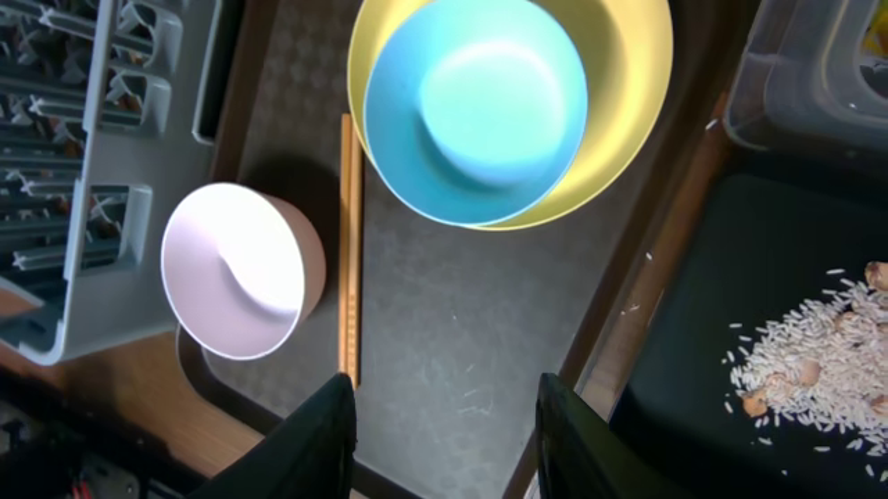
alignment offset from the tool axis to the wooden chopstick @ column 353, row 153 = left by 6.1 cm, up by 0.2 cm
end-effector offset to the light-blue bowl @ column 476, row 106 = right by 2.1 cm, up by 3.5 cm, forward by 21.8 cm
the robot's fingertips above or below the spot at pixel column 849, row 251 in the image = below
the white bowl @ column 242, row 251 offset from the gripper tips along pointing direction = 24.2 cm
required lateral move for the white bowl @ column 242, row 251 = left
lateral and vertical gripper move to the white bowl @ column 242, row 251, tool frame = left by 15.5 cm, down by 7.6 cm
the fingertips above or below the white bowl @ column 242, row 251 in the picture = below
